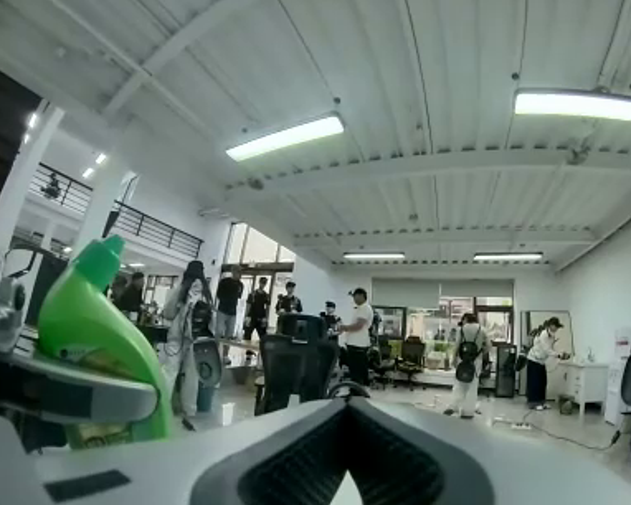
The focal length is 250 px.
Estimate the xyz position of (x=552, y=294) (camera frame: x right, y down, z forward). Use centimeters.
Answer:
(473.7, 75.6, 369.2)

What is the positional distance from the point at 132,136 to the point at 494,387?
7016mm

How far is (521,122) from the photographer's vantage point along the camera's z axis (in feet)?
5.330

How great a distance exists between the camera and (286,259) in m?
5.969

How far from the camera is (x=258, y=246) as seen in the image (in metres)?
6.366

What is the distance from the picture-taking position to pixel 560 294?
3.598 m

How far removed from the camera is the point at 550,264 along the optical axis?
385.5 centimetres

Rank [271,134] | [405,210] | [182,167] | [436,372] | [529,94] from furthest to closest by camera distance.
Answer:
[436,372]
[405,210]
[182,167]
[271,134]
[529,94]

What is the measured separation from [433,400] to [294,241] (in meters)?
3.934

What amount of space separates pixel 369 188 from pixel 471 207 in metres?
1.455

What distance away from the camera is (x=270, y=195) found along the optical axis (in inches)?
130.80

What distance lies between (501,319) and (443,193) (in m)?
3.226

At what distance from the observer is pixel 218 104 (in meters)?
2.167

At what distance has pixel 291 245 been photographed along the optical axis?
498.3cm

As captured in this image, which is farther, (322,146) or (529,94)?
(322,146)

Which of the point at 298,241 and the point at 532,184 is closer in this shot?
the point at 532,184

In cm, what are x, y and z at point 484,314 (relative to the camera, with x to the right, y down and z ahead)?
(342.7, 122.2, 429.1)

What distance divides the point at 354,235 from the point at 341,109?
2754 mm

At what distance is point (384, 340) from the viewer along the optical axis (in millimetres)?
5029

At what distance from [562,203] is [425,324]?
3.394 meters

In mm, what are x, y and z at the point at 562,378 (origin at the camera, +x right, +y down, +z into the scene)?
(4208, 2111, 2752)

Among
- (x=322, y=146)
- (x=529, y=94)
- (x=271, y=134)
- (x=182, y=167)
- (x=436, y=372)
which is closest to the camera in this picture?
(x=529, y=94)

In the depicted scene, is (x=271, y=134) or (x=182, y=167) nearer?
(x=271, y=134)
